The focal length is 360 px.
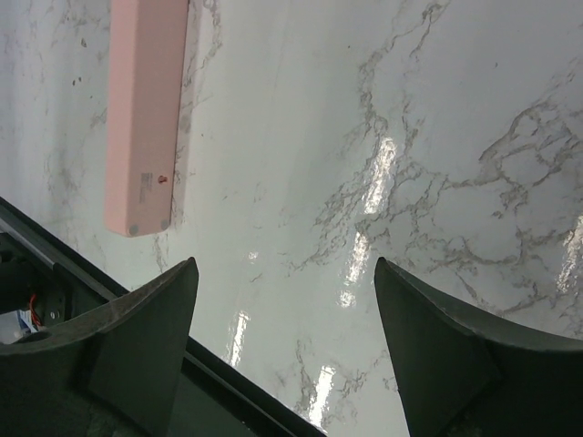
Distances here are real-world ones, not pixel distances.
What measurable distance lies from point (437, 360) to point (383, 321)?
0.050 meters

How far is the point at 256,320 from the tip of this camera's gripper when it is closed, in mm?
117

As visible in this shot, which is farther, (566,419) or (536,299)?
(536,299)

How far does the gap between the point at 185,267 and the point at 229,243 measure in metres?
0.125

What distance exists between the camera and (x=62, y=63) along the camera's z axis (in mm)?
364

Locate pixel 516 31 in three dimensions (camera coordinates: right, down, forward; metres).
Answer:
(0.096, -0.080, 0.149)

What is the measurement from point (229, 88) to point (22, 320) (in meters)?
0.479

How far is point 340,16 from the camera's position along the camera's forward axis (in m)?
0.192

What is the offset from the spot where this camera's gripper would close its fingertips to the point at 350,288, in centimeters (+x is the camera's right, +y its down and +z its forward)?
(3.7, 1.9, 5.9)

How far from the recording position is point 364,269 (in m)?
0.201

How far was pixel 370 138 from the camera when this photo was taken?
0.626ft

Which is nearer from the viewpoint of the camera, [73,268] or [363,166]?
[363,166]

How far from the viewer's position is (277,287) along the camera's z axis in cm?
23.8

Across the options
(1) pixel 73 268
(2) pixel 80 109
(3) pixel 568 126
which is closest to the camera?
(3) pixel 568 126

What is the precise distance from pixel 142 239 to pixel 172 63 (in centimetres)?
15.3

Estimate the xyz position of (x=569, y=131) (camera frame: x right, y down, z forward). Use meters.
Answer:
(0.114, -0.036, 0.143)

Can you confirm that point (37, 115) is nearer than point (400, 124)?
No

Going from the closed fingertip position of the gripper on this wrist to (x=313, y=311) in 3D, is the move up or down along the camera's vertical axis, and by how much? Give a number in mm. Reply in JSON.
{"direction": "down", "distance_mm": 37}

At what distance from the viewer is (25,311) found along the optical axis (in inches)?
19.01

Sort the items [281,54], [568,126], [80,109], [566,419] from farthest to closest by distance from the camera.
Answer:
1. [80,109]
2. [281,54]
3. [568,126]
4. [566,419]

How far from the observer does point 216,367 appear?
28.5 cm

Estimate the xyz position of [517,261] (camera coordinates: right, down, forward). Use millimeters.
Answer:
(102, 19, 159)

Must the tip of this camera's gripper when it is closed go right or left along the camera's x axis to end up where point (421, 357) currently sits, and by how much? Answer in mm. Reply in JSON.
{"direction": "right", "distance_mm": 38}

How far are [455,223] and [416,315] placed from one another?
0.287 ft

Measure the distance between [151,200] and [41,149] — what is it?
24.5cm

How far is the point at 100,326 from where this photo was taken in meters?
0.081

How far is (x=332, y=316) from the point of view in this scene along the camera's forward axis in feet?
0.710
